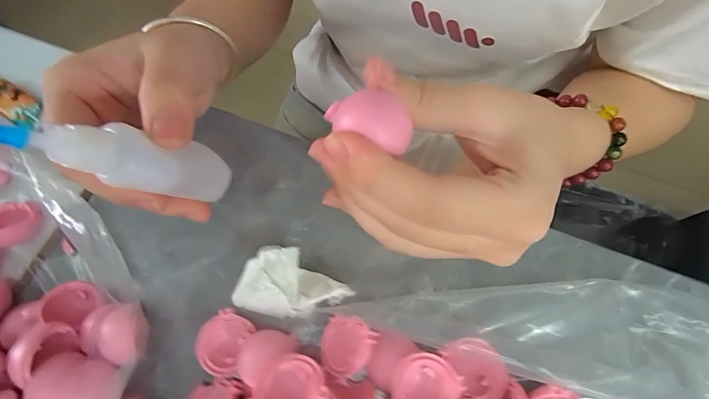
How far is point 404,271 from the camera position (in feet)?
0.69

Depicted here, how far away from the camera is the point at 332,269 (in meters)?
0.21

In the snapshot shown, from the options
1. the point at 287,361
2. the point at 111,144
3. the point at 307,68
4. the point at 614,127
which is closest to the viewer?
the point at 111,144

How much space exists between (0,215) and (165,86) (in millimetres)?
159

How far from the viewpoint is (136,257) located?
0.717 feet

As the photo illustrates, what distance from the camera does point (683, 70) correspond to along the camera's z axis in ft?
0.74

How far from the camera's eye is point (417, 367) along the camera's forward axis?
173 millimetres

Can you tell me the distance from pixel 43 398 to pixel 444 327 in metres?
0.18

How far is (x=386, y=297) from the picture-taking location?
0.20 meters

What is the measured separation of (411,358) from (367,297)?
0.04 m

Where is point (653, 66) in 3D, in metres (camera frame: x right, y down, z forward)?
(0.195, -0.087, 0.236)

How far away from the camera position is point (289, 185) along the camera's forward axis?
0.758ft

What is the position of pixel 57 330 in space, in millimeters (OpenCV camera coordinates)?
(-141, 62, 172)

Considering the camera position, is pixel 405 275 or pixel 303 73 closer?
pixel 405 275

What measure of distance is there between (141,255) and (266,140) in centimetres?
10.3

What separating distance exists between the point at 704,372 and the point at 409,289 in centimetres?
13.3

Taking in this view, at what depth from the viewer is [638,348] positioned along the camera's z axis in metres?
0.17

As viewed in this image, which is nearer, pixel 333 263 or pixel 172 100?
pixel 172 100

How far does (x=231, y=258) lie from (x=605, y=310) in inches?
7.94

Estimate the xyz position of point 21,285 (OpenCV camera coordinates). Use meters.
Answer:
(-0.198, 0.051, 0.214)

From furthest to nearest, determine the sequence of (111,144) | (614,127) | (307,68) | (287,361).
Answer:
1. (307,68)
2. (614,127)
3. (287,361)
4. (111,144)

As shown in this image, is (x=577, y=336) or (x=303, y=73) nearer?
(x=577, y=336)

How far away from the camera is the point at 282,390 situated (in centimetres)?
16.7
